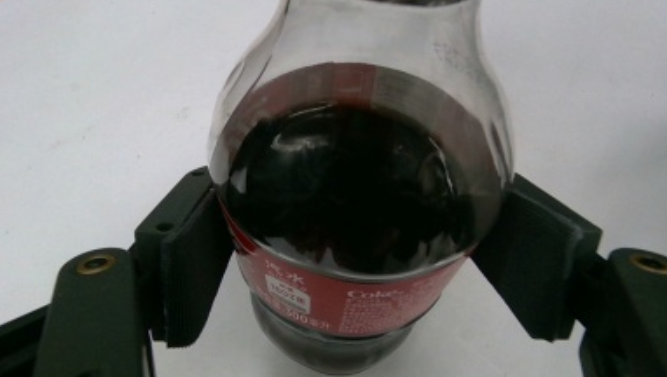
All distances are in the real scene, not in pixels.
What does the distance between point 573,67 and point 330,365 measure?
0.922ft

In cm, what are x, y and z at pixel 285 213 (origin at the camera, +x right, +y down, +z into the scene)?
(-0.9, 0.5, 7.3)

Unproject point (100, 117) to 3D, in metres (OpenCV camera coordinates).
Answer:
(-0.149, -0.045, 0.235)

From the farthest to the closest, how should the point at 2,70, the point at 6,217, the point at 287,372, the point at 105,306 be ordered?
1. the point at 2,70
2. the point at 6,217
3. the point at 287,372
4. the point at 105,306

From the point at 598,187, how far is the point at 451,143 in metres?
0.199

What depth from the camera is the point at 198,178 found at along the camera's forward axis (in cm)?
9.4

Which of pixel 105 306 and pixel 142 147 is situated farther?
pixel 142 147

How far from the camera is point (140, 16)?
0.294 meters

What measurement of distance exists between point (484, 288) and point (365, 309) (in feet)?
0.415

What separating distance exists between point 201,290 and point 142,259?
0.051ft

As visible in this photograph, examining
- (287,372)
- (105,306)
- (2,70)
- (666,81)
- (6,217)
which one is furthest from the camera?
(666,81)

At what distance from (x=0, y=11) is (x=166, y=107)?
0.186 m

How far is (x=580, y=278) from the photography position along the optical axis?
0.259ft

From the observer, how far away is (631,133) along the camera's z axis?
0.248 meters

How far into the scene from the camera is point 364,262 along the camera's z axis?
0.073m

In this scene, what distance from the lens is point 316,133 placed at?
7.1cm

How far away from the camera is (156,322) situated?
7.6 cm

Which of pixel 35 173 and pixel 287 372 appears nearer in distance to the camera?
pixel 287 372

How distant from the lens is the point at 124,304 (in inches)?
2.35

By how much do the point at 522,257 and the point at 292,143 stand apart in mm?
61

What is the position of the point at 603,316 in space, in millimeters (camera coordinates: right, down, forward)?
(50, 24, 72)

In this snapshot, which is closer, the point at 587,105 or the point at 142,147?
the point at 142,147

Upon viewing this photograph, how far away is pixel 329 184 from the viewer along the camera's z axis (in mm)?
71
